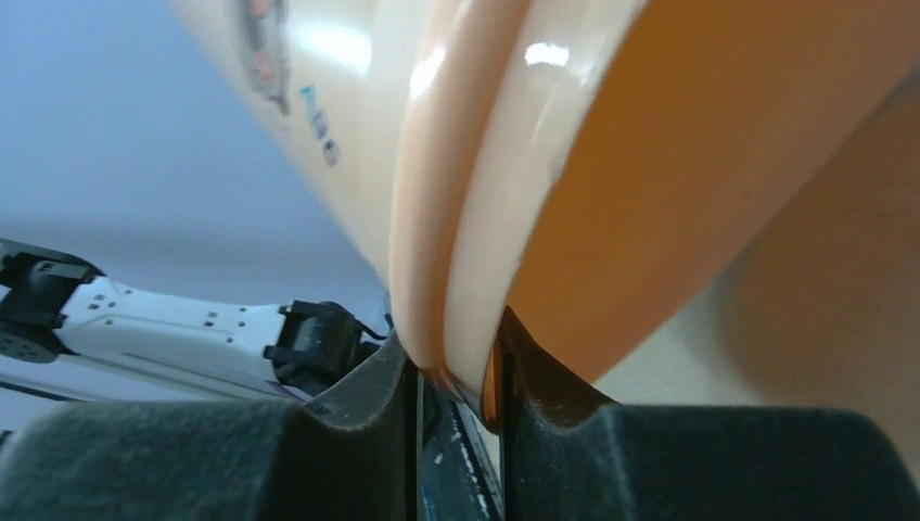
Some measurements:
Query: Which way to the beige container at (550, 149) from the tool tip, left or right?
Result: right
